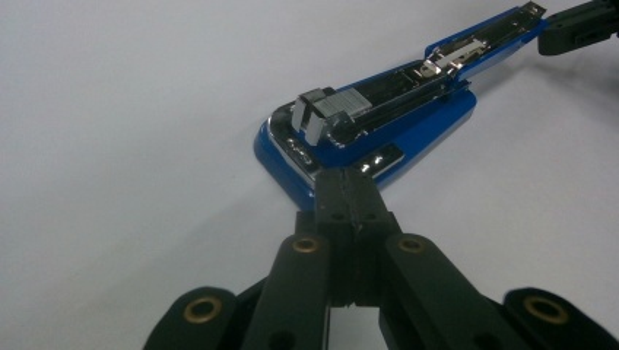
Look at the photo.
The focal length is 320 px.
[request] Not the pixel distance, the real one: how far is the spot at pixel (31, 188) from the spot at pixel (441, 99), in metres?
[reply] 0.194 meters.
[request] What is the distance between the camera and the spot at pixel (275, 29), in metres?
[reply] 0.211 meters.
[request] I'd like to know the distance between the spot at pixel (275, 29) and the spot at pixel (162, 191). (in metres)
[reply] 0.137 meters.
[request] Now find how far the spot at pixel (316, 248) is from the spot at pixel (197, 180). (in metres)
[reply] 0.084 meters.
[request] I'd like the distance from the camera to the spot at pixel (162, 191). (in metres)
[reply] 0.129 meters.
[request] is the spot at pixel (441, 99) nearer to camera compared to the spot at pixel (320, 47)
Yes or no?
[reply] Yes.
